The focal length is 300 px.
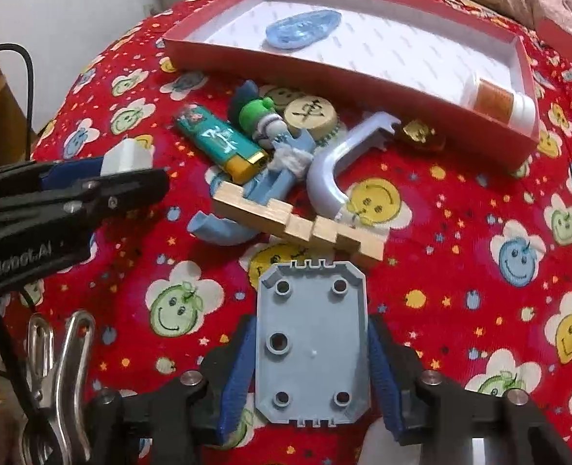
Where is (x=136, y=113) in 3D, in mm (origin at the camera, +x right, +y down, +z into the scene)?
(-121, -95, 204)

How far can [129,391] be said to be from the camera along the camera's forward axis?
11.2 cm

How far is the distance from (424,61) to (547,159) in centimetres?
12.5

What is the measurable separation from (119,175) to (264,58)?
0.12m

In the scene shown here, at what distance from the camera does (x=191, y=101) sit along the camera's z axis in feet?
0.66

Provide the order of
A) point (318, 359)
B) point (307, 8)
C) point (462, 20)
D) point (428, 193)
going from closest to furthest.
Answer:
point (318, 359) < point (428, 193) < point (462, 20) < point (307, 8)

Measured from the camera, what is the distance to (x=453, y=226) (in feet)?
0.45

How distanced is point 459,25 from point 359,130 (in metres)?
0.21

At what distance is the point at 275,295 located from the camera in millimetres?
124

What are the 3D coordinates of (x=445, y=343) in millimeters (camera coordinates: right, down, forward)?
(71, 50, 114)

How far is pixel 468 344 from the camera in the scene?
0.11 metres

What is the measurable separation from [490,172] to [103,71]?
36.9cm

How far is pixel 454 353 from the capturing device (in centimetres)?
11.1

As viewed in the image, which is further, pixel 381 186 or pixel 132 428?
pixel 381 186

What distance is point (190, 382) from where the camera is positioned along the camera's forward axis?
0.08m

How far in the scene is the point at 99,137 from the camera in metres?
0.20

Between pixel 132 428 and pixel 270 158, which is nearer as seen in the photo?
pixel 132 428

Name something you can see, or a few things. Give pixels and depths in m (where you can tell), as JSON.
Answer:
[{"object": "notched wooden block", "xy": [298, 227], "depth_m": 0.128}, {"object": "grey-blue studded plate", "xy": [312, 346], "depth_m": 0.114}, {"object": "metal clip", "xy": [56, 399]}]
